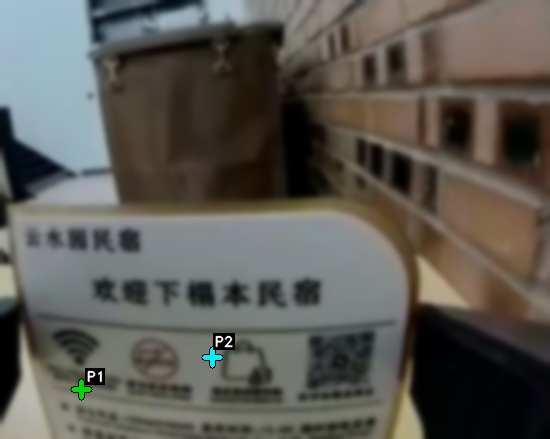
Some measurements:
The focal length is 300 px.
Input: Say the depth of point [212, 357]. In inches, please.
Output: 2.5
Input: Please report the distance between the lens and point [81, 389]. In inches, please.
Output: 2.6
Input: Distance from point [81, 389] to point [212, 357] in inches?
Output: 1.5
